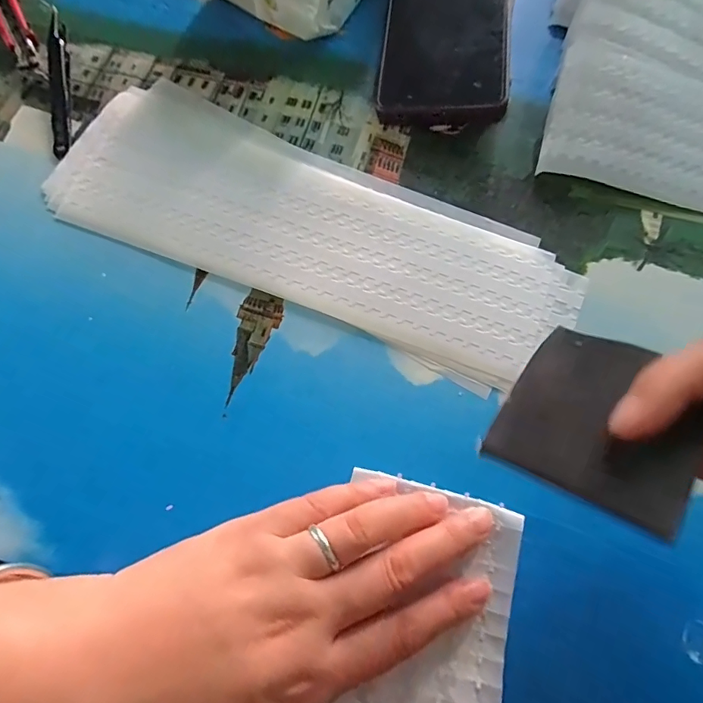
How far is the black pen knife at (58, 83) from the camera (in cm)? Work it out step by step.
Edge pixels: (55, 7), (62, 158)
Actual span parallel to the image plane ≈ 9.3 cm
Span in the image = sqrt((62 - 55)^2 + (158 - 7)^2) = 151 px
Focal length ≈ 460 px
Depth = focal length * actual span / span in the image = 460 * 9.3 / 151 = 28.3 cm
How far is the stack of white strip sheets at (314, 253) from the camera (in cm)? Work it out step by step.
Edge pixels: (82, 132), (577, 322)
Actual span parallel to the image plane ≈ 29.9 cm
Span in the image = sqrt((577 - 82)^2 + (322 - 132)^2) = 530 px
Depth = focal length * actual span / span in the image = 460 * 29.9 / 530 = 26.0 cm
